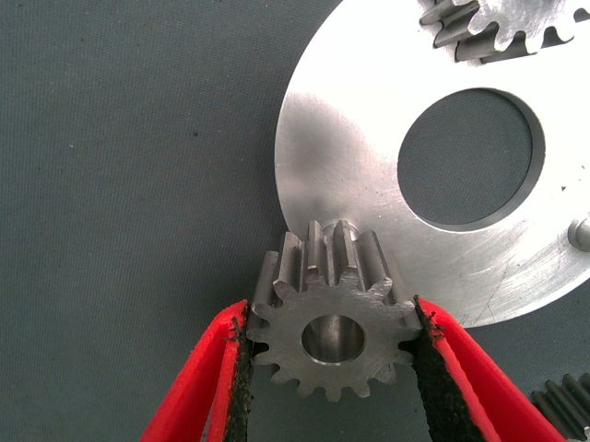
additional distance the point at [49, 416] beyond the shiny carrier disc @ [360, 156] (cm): 5.5
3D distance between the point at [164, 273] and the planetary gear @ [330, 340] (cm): 8.7
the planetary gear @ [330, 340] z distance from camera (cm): 9.4
